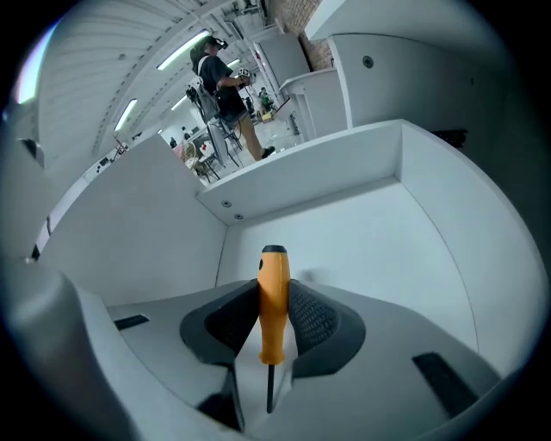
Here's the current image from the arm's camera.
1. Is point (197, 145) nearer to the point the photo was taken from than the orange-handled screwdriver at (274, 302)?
No.
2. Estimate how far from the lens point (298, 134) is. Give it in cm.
It's about 183.3 centimetres away.
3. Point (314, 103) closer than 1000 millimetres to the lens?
Yes.
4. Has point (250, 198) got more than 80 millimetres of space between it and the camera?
Yes.
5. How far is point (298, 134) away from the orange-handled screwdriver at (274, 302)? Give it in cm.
Somewhere around 224.6 centimetres.
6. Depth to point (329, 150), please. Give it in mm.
About 132 millimetres from the camera.
